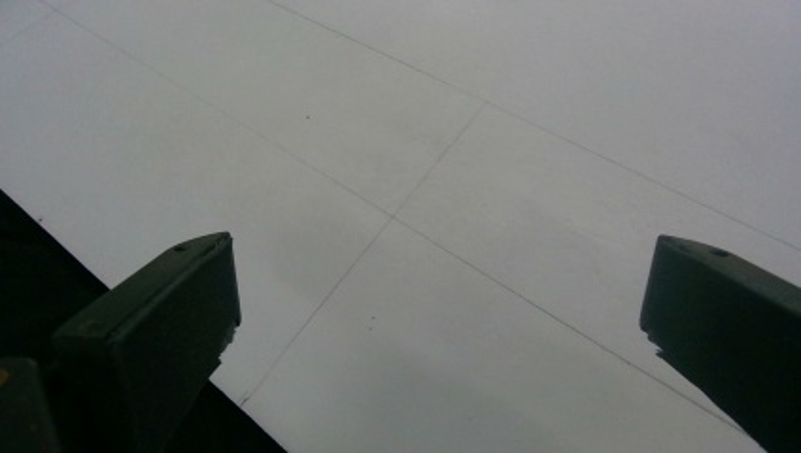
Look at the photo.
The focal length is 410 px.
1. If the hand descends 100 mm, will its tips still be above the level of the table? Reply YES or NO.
NO.
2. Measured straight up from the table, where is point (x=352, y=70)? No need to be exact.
Roughly 0 mm.
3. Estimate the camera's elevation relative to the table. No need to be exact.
Roughly 187 mm.
